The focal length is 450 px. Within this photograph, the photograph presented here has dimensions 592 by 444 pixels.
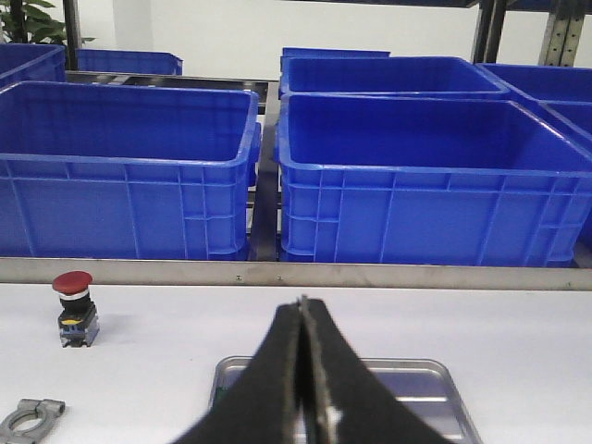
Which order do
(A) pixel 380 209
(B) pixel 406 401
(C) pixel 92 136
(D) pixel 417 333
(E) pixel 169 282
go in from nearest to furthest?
(B) pixel 406 401, (D) pixel 417 333, (A) pixel 380 209, (E) pixel 169 282, (C) pixel 92 136

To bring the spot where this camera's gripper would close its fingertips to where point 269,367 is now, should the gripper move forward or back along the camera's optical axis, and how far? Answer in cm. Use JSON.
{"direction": "back", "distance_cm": 3.4}

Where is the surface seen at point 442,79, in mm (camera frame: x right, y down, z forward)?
(357, -316, 1095)

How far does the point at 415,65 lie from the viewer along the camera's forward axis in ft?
3.56

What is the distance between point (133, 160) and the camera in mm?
547

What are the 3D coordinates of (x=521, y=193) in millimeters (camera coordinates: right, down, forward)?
(282, -22, 568)

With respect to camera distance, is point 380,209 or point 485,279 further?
point 485,279

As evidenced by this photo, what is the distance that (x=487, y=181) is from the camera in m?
0.56

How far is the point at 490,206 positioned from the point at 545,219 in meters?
0.08

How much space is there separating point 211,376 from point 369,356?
170 millimetres

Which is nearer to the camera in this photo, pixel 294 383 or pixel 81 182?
pixel 294 383

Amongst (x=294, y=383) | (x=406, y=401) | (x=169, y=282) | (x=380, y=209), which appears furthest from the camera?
(x=169, y=282)

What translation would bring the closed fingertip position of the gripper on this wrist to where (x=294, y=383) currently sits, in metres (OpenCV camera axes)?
(-0.003, -0.002, -0.036)

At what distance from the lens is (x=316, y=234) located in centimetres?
60.1

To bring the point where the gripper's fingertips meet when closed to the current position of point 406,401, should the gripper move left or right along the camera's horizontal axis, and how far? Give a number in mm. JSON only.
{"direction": "right", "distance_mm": 104}

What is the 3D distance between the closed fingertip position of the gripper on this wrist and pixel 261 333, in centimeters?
42.8

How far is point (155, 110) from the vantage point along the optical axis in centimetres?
81.7

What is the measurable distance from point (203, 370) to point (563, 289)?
0.50 metres

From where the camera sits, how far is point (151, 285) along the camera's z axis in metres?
0.62

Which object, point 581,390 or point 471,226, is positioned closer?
point 581,390

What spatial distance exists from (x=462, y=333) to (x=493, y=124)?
445 millimetres

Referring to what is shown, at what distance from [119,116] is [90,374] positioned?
0.50 metres

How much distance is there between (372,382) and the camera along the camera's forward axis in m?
0.08

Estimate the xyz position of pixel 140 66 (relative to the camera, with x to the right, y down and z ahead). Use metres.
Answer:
(-0.688, -0.653, 2.064)

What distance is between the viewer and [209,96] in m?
0.81

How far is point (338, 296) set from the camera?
0.60 metres

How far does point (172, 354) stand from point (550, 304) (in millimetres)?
482
